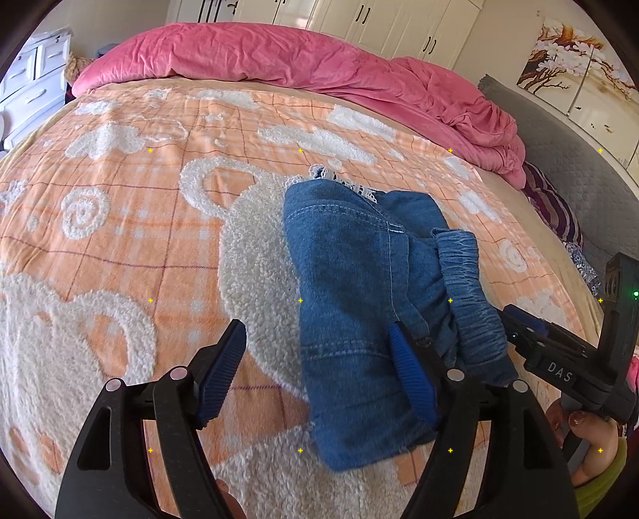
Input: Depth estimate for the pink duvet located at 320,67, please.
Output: 0.535m, roughly.
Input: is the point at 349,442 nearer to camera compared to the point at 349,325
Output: Yes.
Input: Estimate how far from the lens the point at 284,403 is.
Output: About 0.117m from the camera.
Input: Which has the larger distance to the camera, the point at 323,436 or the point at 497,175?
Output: That's the point at 497,175.
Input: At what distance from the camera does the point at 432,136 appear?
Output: The depth is 0.625m.
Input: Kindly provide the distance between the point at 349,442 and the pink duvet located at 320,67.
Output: It's about 0.778m.
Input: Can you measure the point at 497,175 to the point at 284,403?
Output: 1.099m
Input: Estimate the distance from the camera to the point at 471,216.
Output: I'd say 0.349m.
